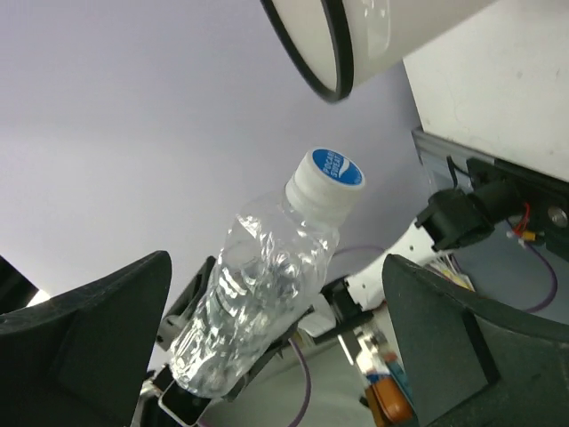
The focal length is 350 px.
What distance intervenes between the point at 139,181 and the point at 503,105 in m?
0.650

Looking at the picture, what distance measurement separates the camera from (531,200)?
50.3 centimetres

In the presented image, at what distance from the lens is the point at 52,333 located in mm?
72

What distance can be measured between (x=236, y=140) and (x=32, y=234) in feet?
1.537

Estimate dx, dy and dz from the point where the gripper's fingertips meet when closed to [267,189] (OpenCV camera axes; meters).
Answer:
(-0.031, -0.070, 0.626)

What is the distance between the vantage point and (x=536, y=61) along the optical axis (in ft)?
1.293

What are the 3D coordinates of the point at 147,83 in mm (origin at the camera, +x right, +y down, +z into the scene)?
(-251, -239, 643)

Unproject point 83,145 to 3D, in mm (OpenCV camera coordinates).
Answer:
(-383, -128, 667)

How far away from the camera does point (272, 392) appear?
10.789ft

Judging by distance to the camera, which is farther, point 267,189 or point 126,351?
point 267,189

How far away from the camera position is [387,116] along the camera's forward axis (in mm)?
759

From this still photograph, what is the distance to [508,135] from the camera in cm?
50.0

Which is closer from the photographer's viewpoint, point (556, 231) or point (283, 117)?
point (556, 231)

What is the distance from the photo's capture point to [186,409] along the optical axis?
33.3 cm

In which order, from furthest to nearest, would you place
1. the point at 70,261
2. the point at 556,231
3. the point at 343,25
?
the point at 70,261 > the point at 556,231 > the point at 343,25

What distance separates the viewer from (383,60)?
0.262m

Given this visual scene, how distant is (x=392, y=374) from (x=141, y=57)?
2844 millimetres

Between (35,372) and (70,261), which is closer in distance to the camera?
(35,372)

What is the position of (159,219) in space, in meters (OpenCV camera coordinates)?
(-0.267, 0.015, 0.757)

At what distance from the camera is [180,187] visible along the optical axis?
736mm

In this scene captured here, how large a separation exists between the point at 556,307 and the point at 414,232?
0.971ft

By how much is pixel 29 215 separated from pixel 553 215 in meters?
0.917

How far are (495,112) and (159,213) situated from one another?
2.105 ft

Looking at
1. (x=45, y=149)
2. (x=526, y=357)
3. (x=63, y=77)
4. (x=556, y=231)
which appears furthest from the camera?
(x=45, y=149)

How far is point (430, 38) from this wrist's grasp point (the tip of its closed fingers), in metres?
0.233

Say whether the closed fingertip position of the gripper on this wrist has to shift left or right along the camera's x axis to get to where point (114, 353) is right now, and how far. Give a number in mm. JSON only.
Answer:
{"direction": "left", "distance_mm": 45}

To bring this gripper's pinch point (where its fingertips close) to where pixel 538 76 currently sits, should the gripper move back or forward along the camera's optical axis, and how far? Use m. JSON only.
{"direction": "forward", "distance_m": 0.252}
